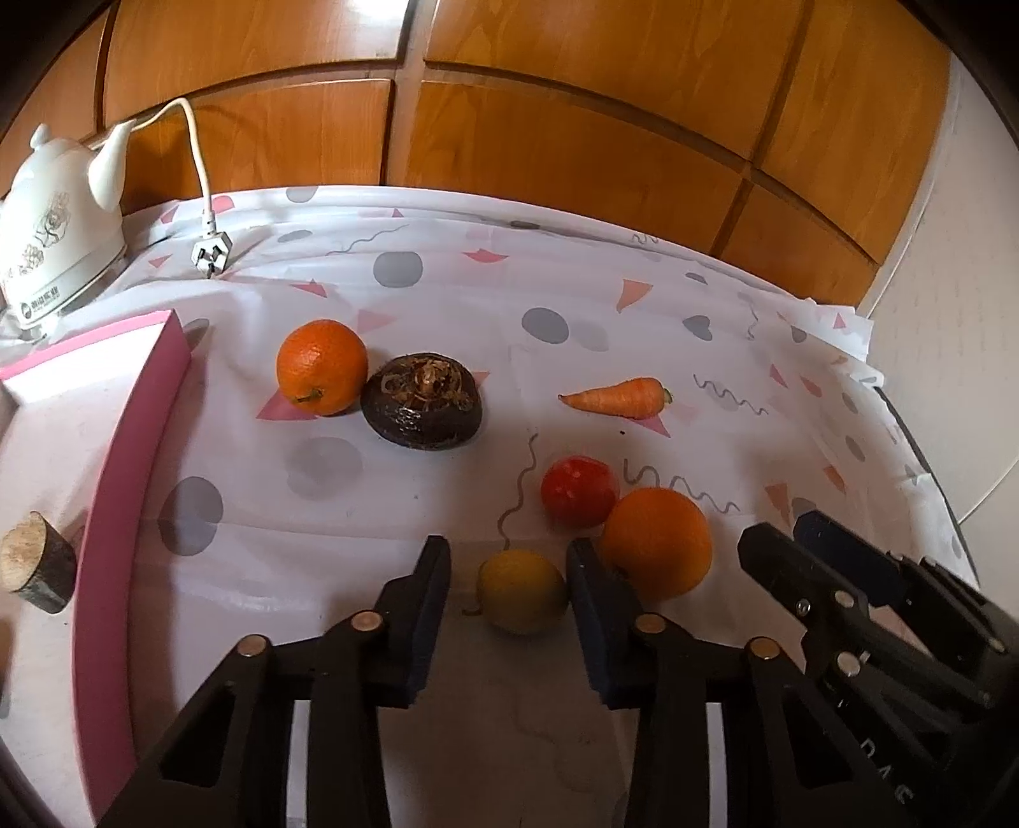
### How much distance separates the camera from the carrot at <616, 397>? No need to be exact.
7in

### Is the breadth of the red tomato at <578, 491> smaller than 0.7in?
no

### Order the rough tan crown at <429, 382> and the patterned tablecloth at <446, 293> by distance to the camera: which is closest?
the rough tan crown

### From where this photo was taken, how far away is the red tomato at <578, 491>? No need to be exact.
5in

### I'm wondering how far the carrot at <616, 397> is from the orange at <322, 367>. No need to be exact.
5in

